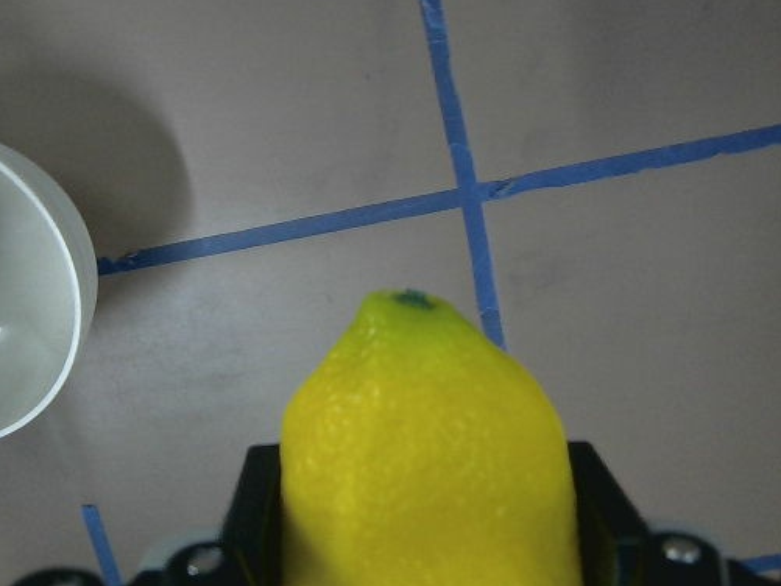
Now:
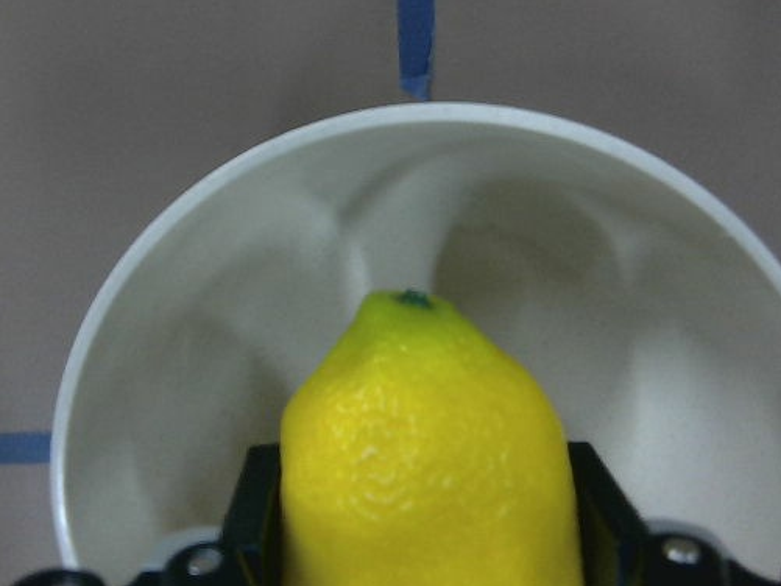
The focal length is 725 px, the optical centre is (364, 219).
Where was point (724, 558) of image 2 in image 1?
on the gripper
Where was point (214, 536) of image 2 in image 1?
on the gripper
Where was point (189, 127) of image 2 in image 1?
out of view
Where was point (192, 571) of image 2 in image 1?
on the gripper
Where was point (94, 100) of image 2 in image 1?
out of view
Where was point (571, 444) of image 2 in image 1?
on the gripper
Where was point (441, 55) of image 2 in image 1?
out of view
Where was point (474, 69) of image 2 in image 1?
out of view
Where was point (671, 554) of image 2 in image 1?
on the gripper
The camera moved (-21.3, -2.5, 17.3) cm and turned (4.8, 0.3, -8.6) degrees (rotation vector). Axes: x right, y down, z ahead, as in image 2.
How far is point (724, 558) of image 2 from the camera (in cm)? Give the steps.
Match in image 1: it moves with the camera, so can't triangulate
Depth by eye ≈ 10.7 cm
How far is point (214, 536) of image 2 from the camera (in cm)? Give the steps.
Match in image 1: it moves with the camera, so can't triangulate
Depth by eye ≈ 12.2 cm
